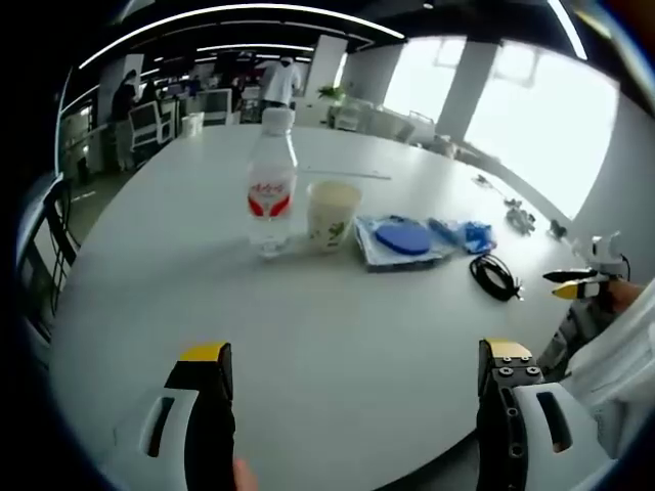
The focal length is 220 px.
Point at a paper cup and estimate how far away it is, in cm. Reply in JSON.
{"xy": [333, 213], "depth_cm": 25.0}
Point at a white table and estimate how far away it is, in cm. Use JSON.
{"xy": [306, 337], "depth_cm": 20.3}
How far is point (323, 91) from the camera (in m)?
2.85
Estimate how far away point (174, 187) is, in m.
0.33
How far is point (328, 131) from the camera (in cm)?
92.6
